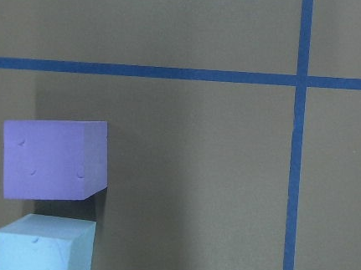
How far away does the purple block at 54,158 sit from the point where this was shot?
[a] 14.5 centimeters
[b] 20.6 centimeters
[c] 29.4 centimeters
[c]
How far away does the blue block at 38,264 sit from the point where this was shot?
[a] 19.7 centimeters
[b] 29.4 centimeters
[b]
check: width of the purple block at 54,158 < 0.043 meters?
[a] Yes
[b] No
[b]
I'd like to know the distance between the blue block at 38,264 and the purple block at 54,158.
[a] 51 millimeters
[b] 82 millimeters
[b]
